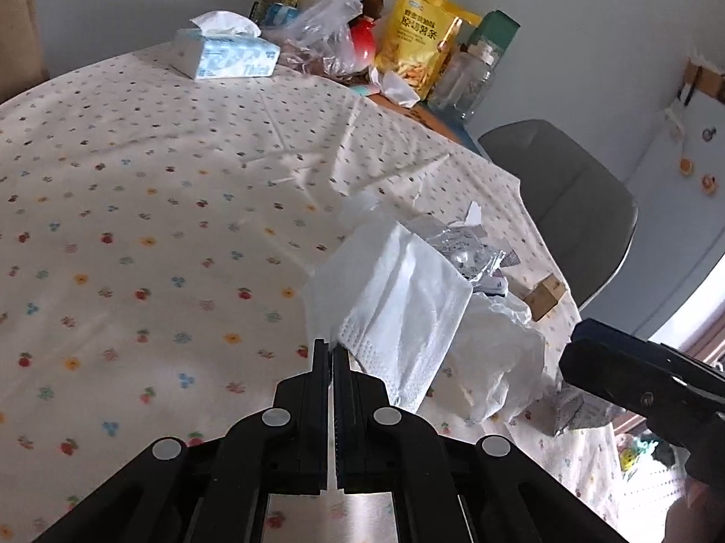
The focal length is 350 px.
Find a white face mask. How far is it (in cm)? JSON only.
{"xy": [388, 298], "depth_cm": 13.7}
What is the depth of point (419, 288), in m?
0.15
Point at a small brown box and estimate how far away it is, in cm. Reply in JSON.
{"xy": [546, 295], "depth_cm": 27.5}
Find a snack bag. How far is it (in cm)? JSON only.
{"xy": [423, 28], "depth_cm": 66.1}
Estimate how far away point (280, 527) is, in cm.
11.0
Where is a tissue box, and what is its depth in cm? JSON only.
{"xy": [217, 57], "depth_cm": 38.4}
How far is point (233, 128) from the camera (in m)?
0.33
